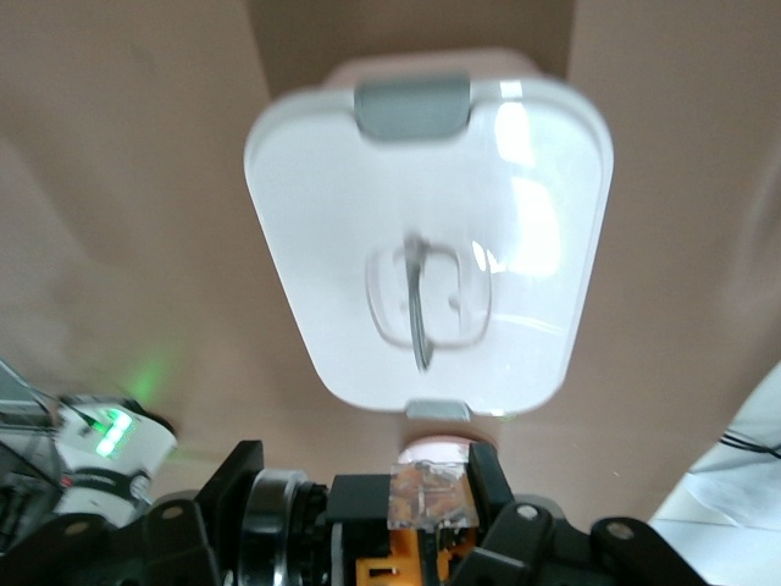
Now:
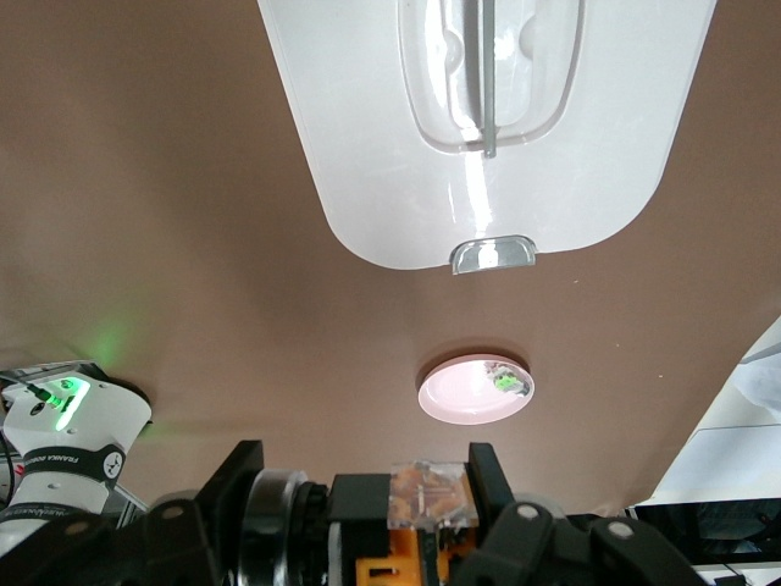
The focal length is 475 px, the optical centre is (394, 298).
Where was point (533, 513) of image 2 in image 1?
on the gripper
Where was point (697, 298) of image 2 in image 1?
[644, 420]
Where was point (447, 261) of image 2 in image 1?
[403, 407]
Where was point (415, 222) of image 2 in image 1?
[378, 383]
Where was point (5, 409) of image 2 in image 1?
[60, 426]
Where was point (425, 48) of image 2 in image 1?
[383, 296]
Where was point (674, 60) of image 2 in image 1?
[559, 321]
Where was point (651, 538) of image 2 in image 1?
on the gripper
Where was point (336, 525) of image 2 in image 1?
moved
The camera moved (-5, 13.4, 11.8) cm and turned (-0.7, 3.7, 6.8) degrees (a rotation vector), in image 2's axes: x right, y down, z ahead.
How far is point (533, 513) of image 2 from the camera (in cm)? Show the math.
Same point in image 1: it moves with the camera, so can't triangulate
Depth by eye ≈ 11.1 cm
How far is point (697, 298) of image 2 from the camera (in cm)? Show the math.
Same point in image 1: (644, 420)
Lens distortion: small
Corrected for the turn = (644, 420) rotated by (0.7, -3.7, -6.8) degrees = (617, 382)
Parallax in y = 382 - 298 = 84 px
Pixels from centre = 382 - 298 = 84 px
Depth = (focal length * move down - pixels from centre * move ahead) / parallax = (475 * 13.4 - 84 * 11.8) / 84 = (6365 - 991.2) / 84 = 5373.8 / 84 = 64.0 cm
